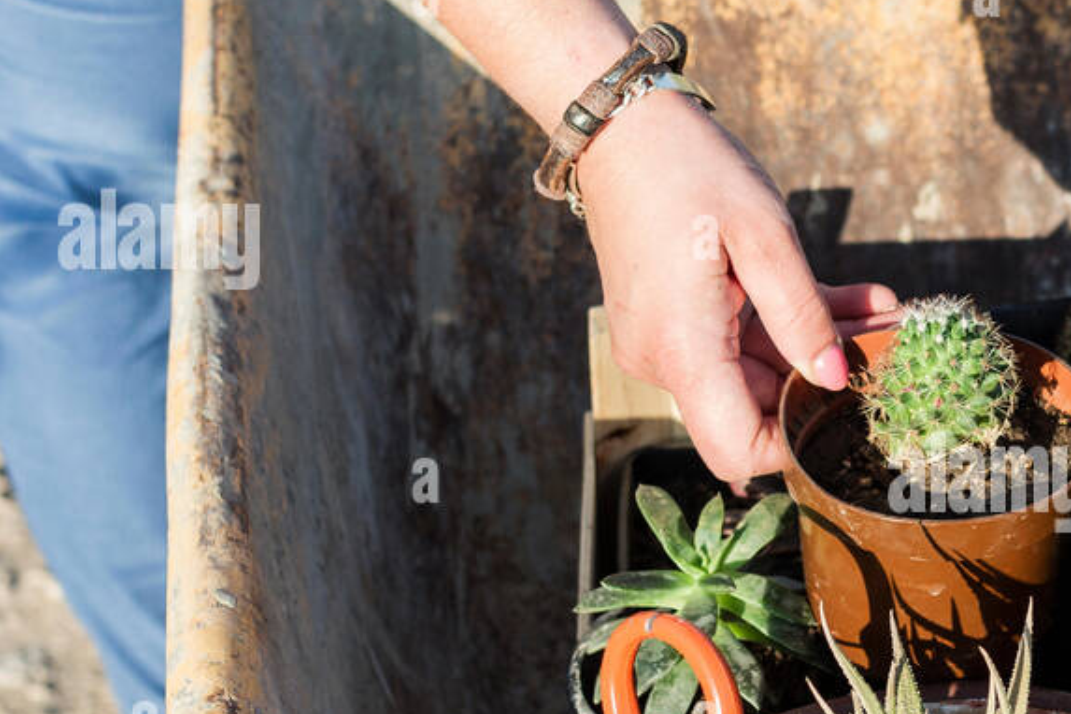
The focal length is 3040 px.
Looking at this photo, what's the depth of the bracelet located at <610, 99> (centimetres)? 91.2
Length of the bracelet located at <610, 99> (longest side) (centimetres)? 6.5
